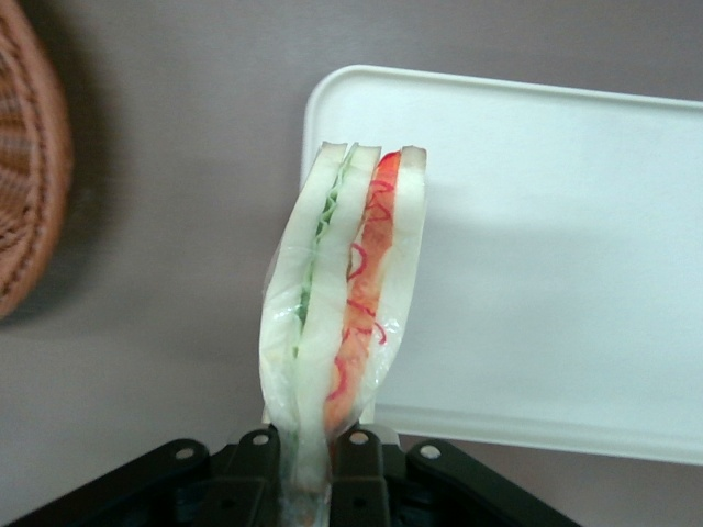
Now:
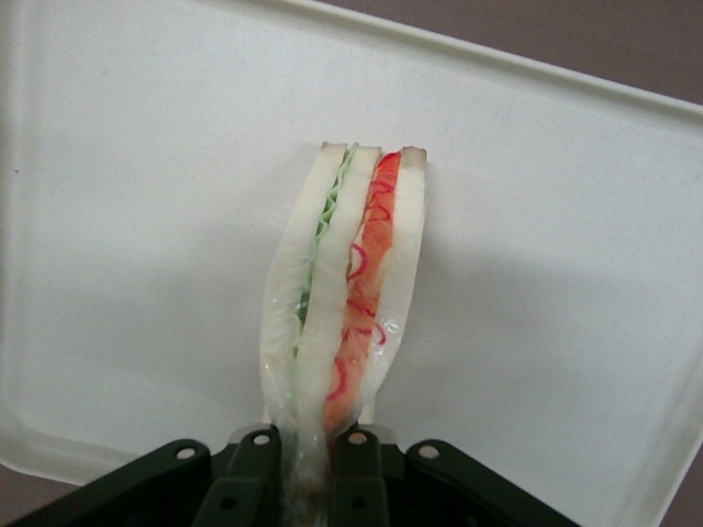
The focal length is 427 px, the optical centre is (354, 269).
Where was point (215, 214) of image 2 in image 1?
[454, 231]
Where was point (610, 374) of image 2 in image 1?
out of view
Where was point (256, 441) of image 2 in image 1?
on the gripper
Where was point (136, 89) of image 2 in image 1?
hidden
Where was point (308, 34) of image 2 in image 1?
[519, 102]
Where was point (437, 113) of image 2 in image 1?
[610, 142]
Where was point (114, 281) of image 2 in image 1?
hidden
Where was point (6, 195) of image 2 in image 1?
hidden
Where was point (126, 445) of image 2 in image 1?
[388, 399]
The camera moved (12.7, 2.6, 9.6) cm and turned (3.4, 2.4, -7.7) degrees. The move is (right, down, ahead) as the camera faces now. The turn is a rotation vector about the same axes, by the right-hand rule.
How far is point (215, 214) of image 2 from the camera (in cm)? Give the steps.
Same point in image 1: (454, 231)
Lens distortion: small
With the camera's turn undone = (454, 231) rotated by (-3.4, -2.4, 7.7) degrees = (438, 269)
Shift in x = 438 − 215 = 223 px
Pixels from centre = 438 − 354 = 84 px
Depth = (focal length × move right − pixels from centre × move ahead) ÷ shift = (427 × 12.7 − 84 × 9.6) ÷ 223 = (5422.9 − 806.4) ÷ 223 = 4616.5 ÷ 223 = 20.7 cm
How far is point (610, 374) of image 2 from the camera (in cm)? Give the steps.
Same point in image 1: out of view, so can't triangulate
Estimated depth ≈ 21.8 cm
